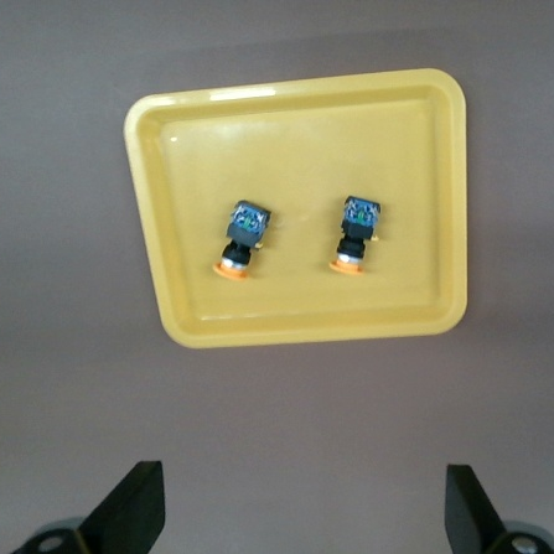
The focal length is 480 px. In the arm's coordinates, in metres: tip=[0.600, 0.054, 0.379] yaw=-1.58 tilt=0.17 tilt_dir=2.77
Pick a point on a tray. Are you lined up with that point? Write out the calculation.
Tray: at (177, 310)
Where the gripper would land: (346, 267)
Offset right in the image ≈ -0.189 m
Offset up in the image ≈ -0.050 m
Image right, in the arm's axes = (cos(yaw), sin(yaw)) = (cos(-1.58), sin(-1.58)) = (-0.009, -1.000)
Image up, in the arm's axes = (-sin(yaw), cos(yaw)) = (1.000, -0.009)
Move = offset right × image right + offset up × image up = -0.189 × (-0.009, -1.000) + (-0.050) × (1.000, -0.009) = (-0.048, 0.189) m
New position = tip + move = (0.600, 0.054) + (-0.048, 0.189) = (0.552, 0.243) m
Distance to move = √((-0.048)² + 0.189²) = 0.195 m
Lined up (within 0.02 m)? 0.195 ≥ 0.02, so no
